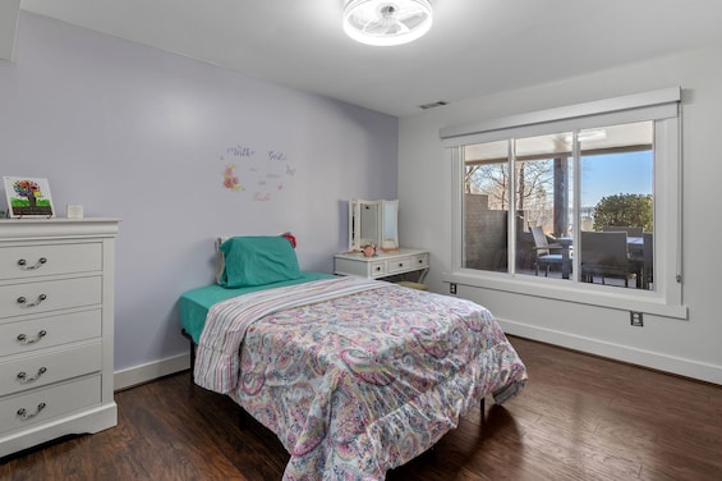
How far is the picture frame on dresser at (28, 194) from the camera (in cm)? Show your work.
Opposite edges: (6, 197), (52, 197)
Physical size ~ 24.3 cm
Apparent size = 52 - 6 = 46 px
Focal length ~ 380 px
Distance from the camera = focal length * physical size / apparent size = 380 * 24.3 / 46 = 200.7 cm
